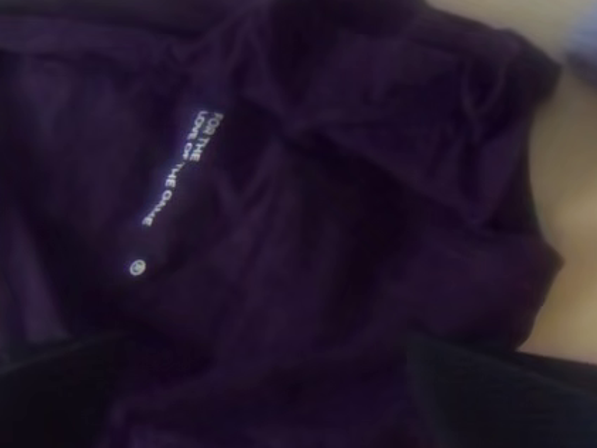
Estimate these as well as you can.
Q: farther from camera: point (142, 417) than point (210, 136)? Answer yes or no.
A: No.
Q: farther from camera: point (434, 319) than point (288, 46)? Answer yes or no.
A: No.
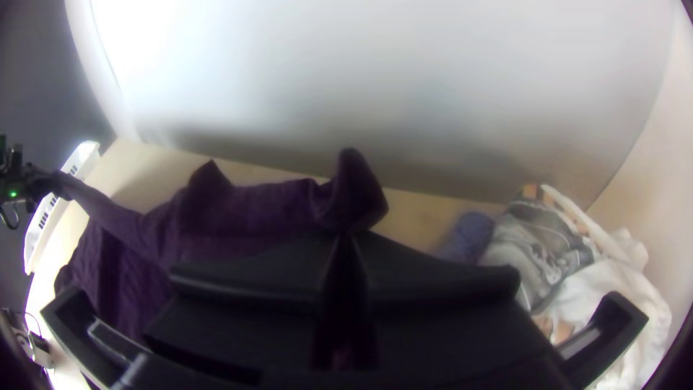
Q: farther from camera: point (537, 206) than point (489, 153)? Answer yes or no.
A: No.
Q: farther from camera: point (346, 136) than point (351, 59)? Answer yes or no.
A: Yes.
